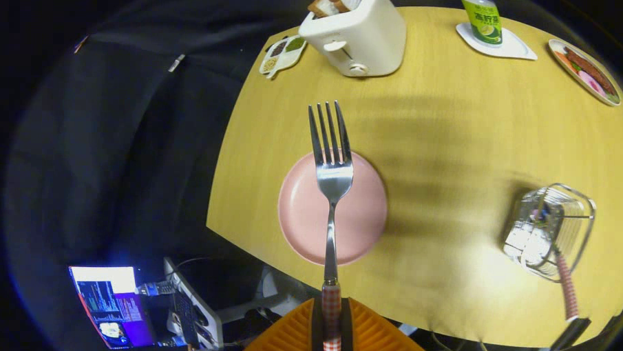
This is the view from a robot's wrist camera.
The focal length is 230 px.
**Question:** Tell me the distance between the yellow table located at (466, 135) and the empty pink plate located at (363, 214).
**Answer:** 210 millimetres.

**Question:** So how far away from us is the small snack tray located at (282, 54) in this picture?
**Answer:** 561 millimetres.

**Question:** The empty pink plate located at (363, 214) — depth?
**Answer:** 331 millimetres.

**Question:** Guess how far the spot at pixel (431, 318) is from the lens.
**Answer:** 226 millimetres.

